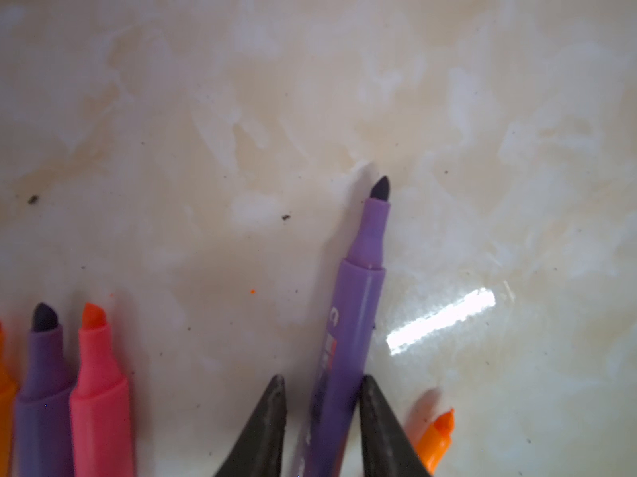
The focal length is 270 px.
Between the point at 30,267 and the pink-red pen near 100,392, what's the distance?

4.7 centimeters

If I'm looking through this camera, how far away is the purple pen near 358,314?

8.1 centimeters

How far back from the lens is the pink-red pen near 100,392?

8.6 centimeters

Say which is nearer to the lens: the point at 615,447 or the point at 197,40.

The point at 197,40

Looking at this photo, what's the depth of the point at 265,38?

8.4 centimeters

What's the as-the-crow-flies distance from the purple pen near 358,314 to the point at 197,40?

9.4 centimeters

